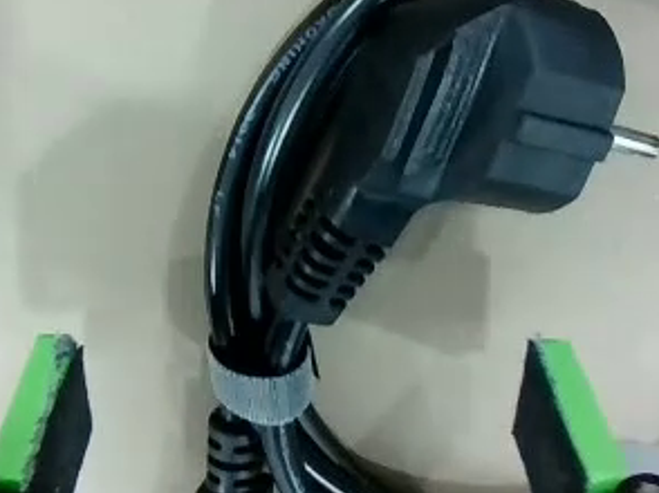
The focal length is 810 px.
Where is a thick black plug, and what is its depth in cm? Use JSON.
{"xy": [480, 95], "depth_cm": 11.8}
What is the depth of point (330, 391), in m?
0.17
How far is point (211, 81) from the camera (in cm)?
14.9
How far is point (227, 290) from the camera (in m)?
0.14
